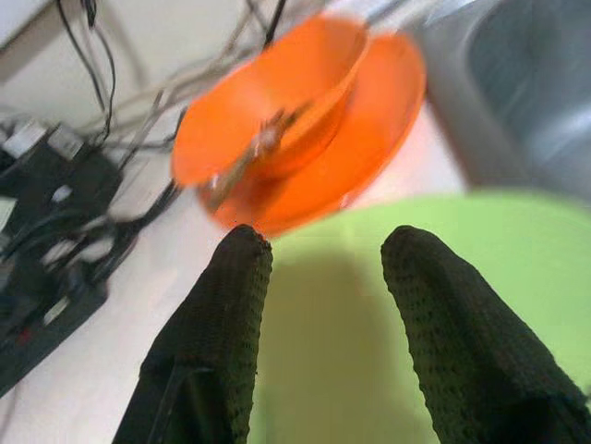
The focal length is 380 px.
> what is distance of the surface at (276, 198) to the camera
In millimeters, please. Digits only.
294
> Tell me the distance between the camera and the surface at (139, 273). In millimeters, please. Digits only.
352
> Is the surface at (584, 125) at less than 700 mm from the camera? (yes/no)
yes
> Depth estimate for the surface at (254, 203), please. In millimeters, please. Digits only.
303
> Need depth of the surface at (17, 387) from the camera. In millimeters, please. Digits only.
343
> Range to the surface at (94, 384) in millimeters? Digits only.
286
> the depth at the surface at (86, 105) in millimeters? Digits only.
499
